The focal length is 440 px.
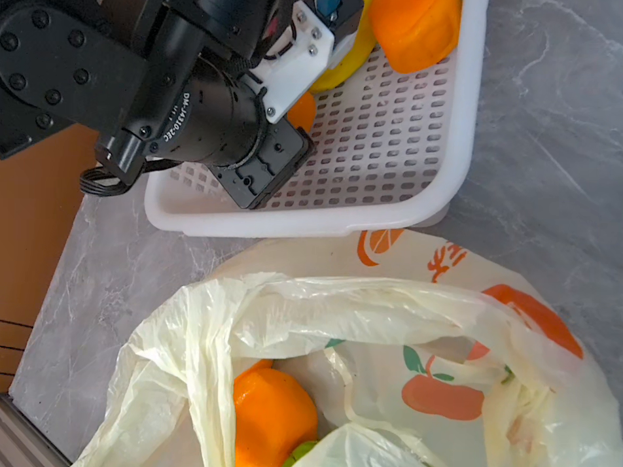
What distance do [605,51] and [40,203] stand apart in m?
0.677

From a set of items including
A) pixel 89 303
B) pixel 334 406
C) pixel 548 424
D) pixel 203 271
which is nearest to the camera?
pixel 548 424

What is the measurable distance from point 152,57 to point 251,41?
2.00 inches

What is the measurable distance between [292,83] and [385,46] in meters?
0.102

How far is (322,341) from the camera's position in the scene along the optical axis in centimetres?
20.0

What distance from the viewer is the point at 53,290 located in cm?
59.4

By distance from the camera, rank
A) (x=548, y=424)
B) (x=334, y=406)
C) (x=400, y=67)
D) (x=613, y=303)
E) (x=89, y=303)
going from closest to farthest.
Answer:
(x=548, y=424) < (x=613, y=303) < (x=334, y=406) < (x=400, y=67) < (x=89, y=303)

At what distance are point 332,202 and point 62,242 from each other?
1.606 ft

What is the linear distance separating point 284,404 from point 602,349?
19.5 centimetres

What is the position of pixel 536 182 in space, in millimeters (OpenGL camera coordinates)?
(150, 32, -325)

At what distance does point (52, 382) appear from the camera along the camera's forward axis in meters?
0.529

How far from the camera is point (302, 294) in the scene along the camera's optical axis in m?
0.197

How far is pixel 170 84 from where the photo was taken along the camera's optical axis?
201mm

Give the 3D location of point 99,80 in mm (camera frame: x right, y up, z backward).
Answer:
(-89, 60, -173)

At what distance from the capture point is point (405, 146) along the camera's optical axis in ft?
1.232

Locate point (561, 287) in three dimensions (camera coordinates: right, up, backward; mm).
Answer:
(151, -32, -297)

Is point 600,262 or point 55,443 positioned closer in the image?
point 600,262

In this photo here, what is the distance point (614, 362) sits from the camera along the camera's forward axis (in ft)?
0.893

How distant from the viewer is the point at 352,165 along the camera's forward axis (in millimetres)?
395

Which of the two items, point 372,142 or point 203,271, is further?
point 203,271

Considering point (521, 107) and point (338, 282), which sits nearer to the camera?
point (338, 282)

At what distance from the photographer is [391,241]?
0.271 meters

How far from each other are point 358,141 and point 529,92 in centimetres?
13.0
